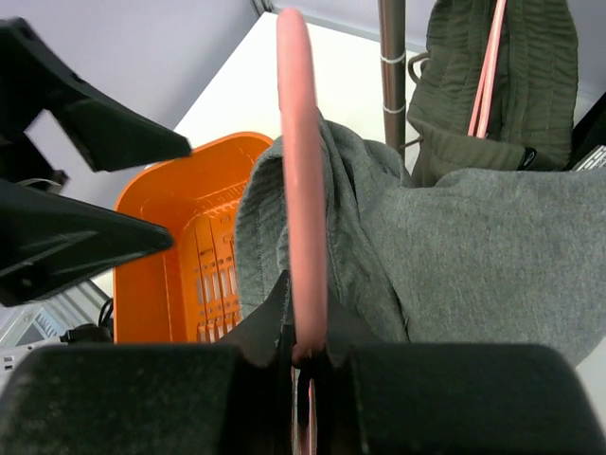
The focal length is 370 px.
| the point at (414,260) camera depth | 0.204 m |
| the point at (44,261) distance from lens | 0.181 m |
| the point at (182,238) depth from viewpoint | 0.665 m |
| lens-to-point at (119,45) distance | 0.665 m |
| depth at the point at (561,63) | 0.281 m |
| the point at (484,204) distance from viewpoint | 0.183 m |
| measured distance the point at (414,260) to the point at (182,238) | 0.540 m |
